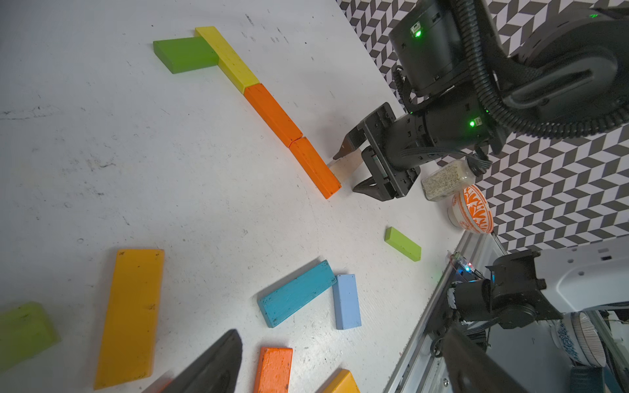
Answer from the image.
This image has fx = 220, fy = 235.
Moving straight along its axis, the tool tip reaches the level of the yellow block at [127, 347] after 3.8 cm.
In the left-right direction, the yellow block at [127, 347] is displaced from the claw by 14.9 cm to the left.
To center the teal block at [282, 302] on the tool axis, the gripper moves 5.1 cm to the left and 9.9 cm down.
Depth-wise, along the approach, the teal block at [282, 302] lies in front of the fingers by 10.2 cm.
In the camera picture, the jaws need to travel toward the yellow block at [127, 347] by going down.
